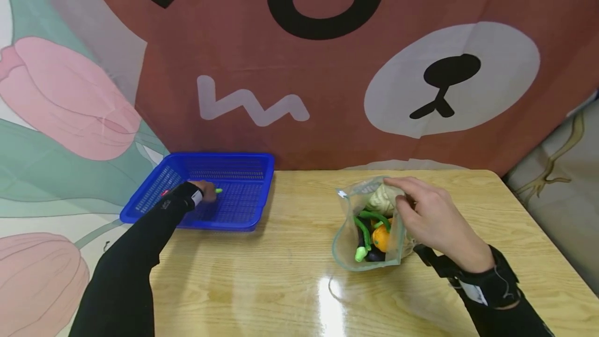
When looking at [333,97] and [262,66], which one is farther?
[333,97]

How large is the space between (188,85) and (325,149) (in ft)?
1.30

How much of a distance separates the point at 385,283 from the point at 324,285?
0.13 metres

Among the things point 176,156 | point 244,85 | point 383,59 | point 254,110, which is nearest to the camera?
point 383,59

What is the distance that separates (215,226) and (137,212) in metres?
0.21

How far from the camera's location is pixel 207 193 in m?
0.56

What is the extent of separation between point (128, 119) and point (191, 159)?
19.0cm

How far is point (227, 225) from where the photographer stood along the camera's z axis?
522 mm

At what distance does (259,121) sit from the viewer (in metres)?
0.57

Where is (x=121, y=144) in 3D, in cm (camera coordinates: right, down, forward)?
(-43.2, -6.5, 54.3)

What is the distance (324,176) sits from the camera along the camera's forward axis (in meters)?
0.73

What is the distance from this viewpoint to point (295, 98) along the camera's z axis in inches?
19.80

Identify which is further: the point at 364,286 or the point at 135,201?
the point at 135,201

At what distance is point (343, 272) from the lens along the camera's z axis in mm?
497

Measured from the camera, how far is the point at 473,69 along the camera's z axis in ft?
1.47

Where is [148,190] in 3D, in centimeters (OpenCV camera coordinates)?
(-41.3, 6.6, 61.2)

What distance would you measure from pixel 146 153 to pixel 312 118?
47.5 centimetres

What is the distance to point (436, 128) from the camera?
0.56 meters

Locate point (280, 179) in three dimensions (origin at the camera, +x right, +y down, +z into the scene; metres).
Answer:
(-0.056, 0.038, 0.722)

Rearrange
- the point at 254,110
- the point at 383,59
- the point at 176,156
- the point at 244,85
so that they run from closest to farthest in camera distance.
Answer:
1. the point at 383,59
2. the point at 244,85
3. the point at 254,110
4. the point at 176,156

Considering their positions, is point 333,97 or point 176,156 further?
point 176,156

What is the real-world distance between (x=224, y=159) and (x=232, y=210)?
17.4 cm

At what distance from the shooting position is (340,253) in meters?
0.40
